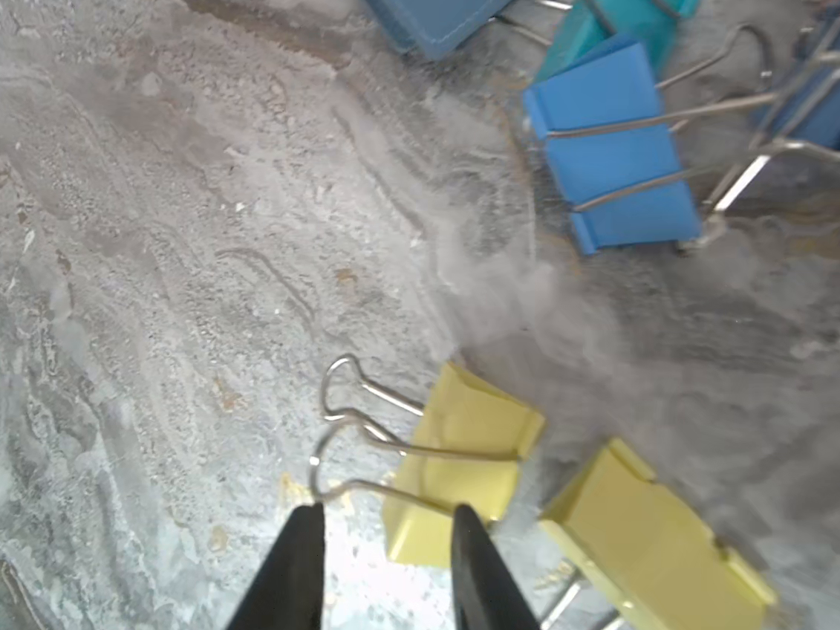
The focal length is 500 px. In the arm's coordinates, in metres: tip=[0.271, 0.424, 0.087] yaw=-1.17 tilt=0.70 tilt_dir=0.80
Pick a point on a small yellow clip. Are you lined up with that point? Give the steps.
Small yellow clip: at (463, 471)
Going straight down, the gripper lands at: (441, 471)
Gap right in the picture ≈ 0.005 m
Gap up in the picture ≈ -0.001 m
Picture right, in the arm's axes = (cos(yaw), sin(yaw)) = (cos(-1.17), sin(-1.17)) = (0.390, -0.921)
Picture up, in the arm's axes = (-sin(yaw), cos(yaw)) = (0.921, 0.390)
Move = gap right · picture right + gap up · picture up = 0.005 · (0.390, -0.921) + (-0.001) · (0.921, 0.390) = (0.001, -0.005) m
Goal = tip + move = (0.271, 0.424) + (0.001, -0.005) = (0.272, 0.419) m
Length of the move = √(0.001² + (-0.005)²) = 0.005 m
Lined up (within 0.02 m)? 0.005 < 0.02, so yes
